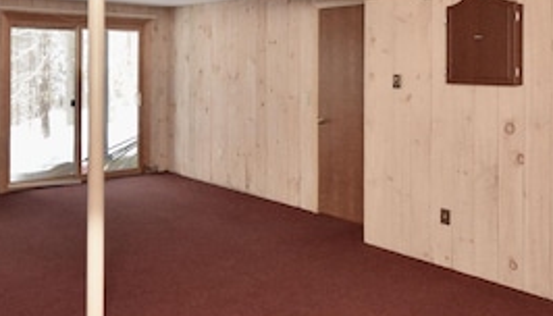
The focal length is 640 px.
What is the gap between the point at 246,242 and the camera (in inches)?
217

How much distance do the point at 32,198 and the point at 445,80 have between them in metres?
4.72

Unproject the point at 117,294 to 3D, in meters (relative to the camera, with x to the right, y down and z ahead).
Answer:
(-1.04, 0.88, 4.17)

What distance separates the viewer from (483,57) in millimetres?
4450

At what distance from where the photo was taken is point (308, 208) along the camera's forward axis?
6765 millimetres

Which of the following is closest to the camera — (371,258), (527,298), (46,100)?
(527,298)

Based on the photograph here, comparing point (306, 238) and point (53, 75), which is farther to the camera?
point (53, 75)

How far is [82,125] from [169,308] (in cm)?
477

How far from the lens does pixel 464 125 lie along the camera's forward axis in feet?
15.3

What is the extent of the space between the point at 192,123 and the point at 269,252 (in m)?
3.70

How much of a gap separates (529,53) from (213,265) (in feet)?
8.78

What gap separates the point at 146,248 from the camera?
5241mm

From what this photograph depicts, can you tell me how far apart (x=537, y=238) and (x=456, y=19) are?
159 cm

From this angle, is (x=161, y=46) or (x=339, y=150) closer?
(x=339, y=150)

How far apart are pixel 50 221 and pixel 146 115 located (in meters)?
2.90

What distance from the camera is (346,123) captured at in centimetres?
626

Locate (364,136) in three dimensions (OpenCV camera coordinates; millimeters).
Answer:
(747, -196, 5523)

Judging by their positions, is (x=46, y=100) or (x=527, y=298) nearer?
(x=527, y=298)

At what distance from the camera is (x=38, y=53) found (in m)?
7.55

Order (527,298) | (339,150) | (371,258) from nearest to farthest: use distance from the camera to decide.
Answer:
(527,298), (371,258), (339,150)

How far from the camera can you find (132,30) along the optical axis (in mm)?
8439

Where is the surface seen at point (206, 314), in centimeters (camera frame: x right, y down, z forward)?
(-43, 93, 387)

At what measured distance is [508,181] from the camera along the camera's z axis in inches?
175
